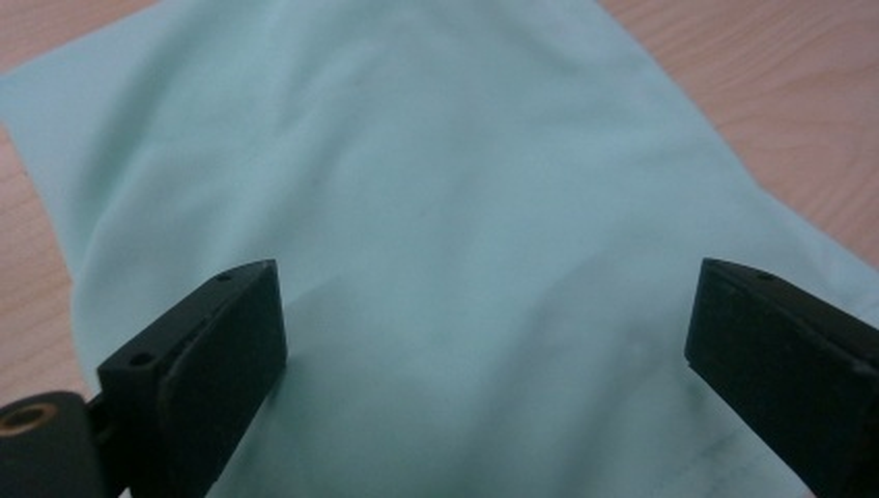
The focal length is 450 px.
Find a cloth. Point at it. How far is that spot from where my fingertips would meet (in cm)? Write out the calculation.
Where the fingertips would meet: pixel (478, 279), depth ≈ 11.4 cm
Cloth: pixel (436, 208), depth ≈ 12.9 cm
Ahead = object depth - fingertip depth = 12.9 - 11.4 = 1.5 cm
Right of the fingertips ≈ -1.1 cm
Down from the fingertips ≈ -1.9 cm
Straight-line distance = √(ahead² + right² + down²) = √(1.5² + (-1.1)² + (-1.9)²) = 2.7 cm
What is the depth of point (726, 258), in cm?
12.9
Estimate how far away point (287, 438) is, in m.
0.102
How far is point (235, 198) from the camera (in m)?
0.127
